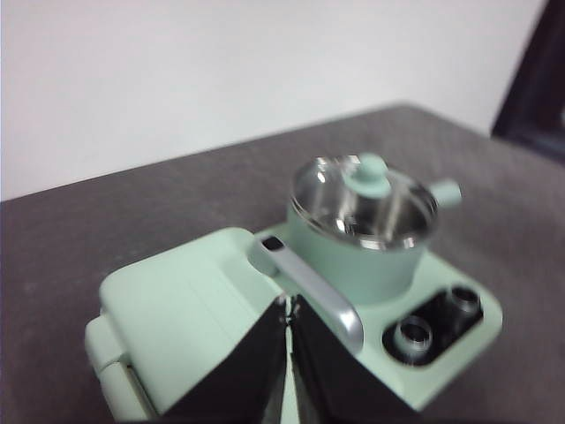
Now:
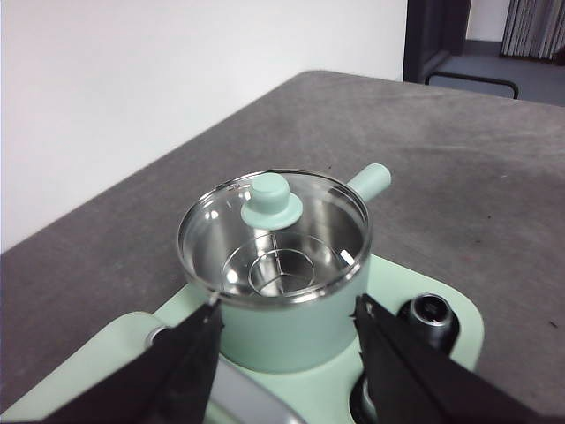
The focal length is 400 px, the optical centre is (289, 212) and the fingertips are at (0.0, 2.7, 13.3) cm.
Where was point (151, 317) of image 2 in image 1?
[253, 235]
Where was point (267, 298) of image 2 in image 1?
[345, 236]
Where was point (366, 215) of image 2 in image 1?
[436, 214]
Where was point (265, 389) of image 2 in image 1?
[334, 289]
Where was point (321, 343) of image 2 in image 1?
[371, 287]
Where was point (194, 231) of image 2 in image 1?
[306, 180]
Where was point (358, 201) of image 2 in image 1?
[432, 201]
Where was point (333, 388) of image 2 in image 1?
[372, 323]
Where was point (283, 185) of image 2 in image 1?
[382, 167]
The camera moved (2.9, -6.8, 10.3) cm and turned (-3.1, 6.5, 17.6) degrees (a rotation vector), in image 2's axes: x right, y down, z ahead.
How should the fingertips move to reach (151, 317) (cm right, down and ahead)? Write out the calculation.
In image 1: (253, 235)
Lens distortion: small
Without the rotation = (253, 235) rotated by (3.1, -6.5, -17.6) degrees = (213, 231)
Shift in y = 231 − 317 = -86 px
Pixels from centre = 231 − 212 = 19 px
Depth = (focal length × move down − pixels from centre × move ahead) ÷ shift = (400 × (-6.8) − 19 × 10.3) ÷ (-86) = (-2720 − 195.7) ÷ (-86) = -2915.7 ÷ (-86) = 33.9 cm
Right of the camera = (x − centre x) × depth ÷ focal length = (151 − 289) × 33.9 ÷ 400 = -11.7 cm
Down from the camera = (y − centre y) × depth ÷ focal length = (317 − 212) × 33.9 ÷ 400 = 8.9 cm
Offset = (right, down, depth) − fingertips = (-11.7, 8.9, 33.9) − (0.0, 2.7, 13.3) = (-11.7, 6.2, 20.6) cm
Would the fingertips close on that exact spot? no
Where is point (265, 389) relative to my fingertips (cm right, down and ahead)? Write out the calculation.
In image 1: (334, 289)
Lens distortion: small
Without the rotation = (334, 289) rotated by (3.1, -6.5, -17.6) degrees = (306, 256)
Shift in y = 256 − 389 = -133 px
Pixels from centre = 256 − 212 = 44 px
Depth = (focal length × move down − pixels from centre × move ahead) ÷ shift = (400 × (-6.8) − 44 × 10.3) ÷ (-133) = (-2720 − 453.2) ÷ (-133) = -3173.2 ÷ (-133) = 23.9 cm
Right of the camera = (x − centre x) × depth ÷ focal length = (265 − 289) × 23.9 ÷ 400 = -1.4 cm
Down from the camera = (y − centre y) × depth ÷ focal length = (389 − 212) × 23.9 ÷ 400 = 10.6 cm
Offset = (right, down, depth) − fingertips = (-1.4, 10.6, 23.9) − (0.0, 2.7, 13.3) = (-1.4, 7.9, 10.6) cm
Would the fingertips close on that exact spot? no
